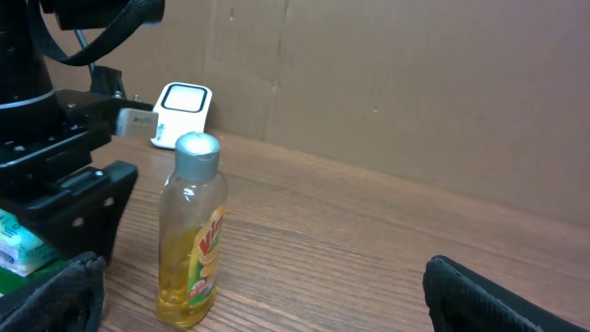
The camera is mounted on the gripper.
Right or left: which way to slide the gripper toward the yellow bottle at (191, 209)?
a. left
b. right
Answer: a.
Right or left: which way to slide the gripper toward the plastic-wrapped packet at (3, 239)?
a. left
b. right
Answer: a.
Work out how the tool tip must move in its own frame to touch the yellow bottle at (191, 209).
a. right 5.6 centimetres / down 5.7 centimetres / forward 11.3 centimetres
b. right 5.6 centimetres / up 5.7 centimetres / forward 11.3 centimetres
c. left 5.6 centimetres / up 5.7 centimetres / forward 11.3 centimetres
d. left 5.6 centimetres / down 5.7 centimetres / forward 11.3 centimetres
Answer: d.
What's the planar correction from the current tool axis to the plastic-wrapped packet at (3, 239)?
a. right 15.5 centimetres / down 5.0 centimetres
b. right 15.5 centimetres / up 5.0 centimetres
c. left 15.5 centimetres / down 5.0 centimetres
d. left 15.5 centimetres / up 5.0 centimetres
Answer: c.
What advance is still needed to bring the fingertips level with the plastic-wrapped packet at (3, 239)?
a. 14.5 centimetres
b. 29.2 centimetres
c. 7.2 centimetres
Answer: c.
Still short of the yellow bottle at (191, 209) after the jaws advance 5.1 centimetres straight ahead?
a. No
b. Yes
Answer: b.
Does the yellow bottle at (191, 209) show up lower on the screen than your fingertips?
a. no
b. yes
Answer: a.
